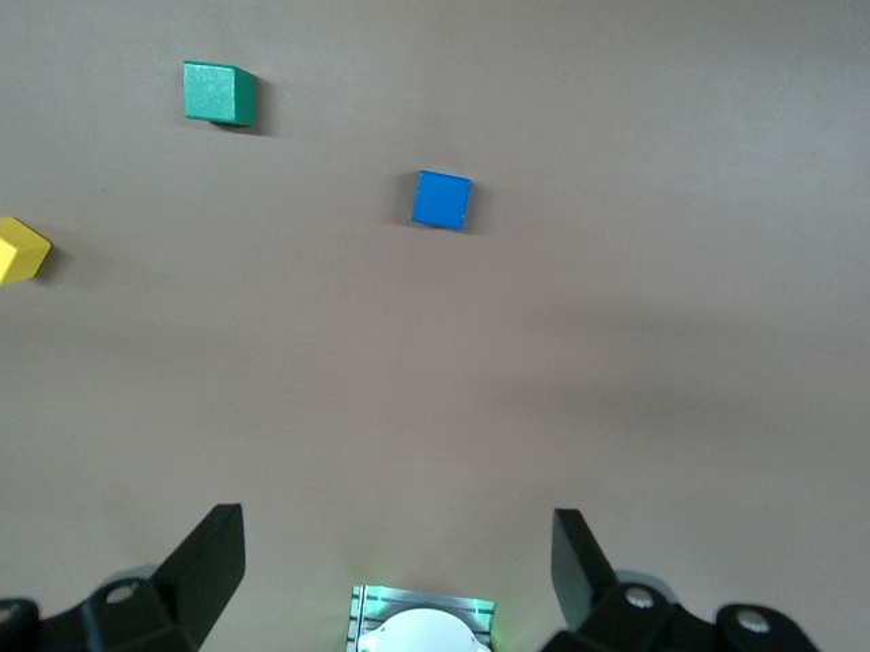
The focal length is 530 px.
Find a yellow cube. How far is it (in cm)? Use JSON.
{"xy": [25, 247], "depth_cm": 54.3}
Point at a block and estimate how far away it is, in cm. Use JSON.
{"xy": [219, 88], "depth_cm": 48.3}
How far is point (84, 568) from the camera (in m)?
0.717
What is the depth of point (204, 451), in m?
0.657
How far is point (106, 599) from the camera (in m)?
0.103
